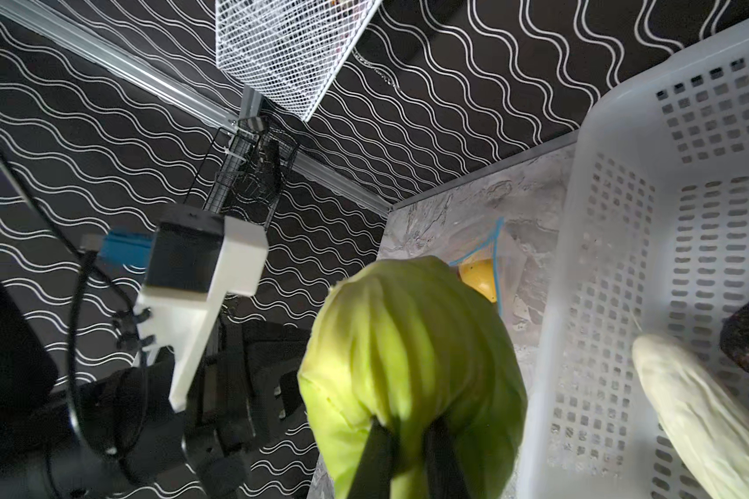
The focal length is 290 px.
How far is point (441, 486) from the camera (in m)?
0.063
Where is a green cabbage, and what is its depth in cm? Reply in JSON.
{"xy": [411, 357], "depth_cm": 8.8}
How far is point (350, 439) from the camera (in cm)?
9.1
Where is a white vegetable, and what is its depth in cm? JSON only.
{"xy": [739, 461], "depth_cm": 17.0}
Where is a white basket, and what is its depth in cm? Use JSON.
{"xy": [285, 42], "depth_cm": 27.2}
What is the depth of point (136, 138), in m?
0.595
